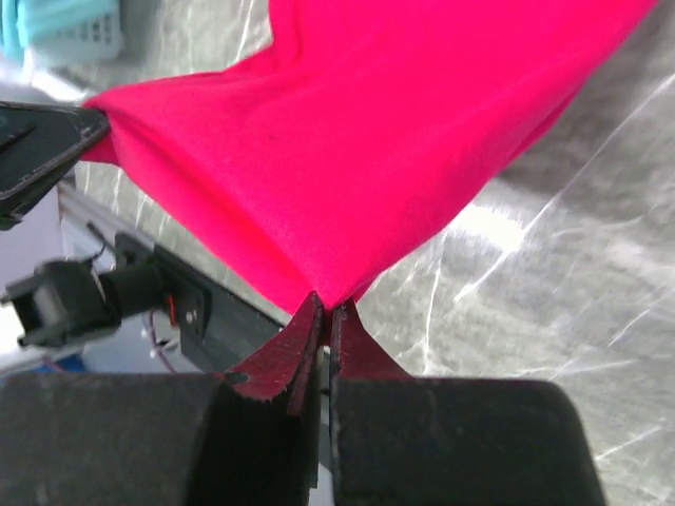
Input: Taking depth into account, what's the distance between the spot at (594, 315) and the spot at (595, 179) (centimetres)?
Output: It comes to 7.9 centimetres.
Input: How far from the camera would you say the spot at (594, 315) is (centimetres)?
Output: Depth: 23.9 centimetres.
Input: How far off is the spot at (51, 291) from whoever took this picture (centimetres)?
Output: Depth: 40.2 centimetres.
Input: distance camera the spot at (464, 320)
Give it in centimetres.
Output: It's roughly 29.0 centimetres from the lens.
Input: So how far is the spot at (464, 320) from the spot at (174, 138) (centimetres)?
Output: Estimated: 21.5 centimetres.
